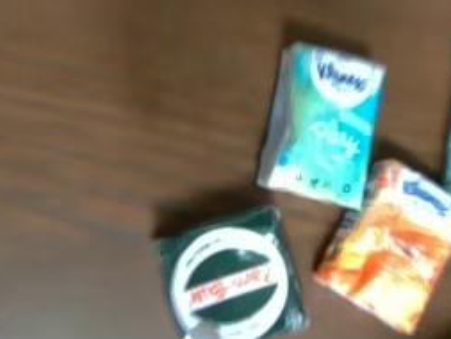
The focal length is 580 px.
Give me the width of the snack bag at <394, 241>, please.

55 millimetres

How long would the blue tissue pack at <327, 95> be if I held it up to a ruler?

74 millimetres

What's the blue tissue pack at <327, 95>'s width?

52 millimetres

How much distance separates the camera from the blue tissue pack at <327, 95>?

287 millimetres

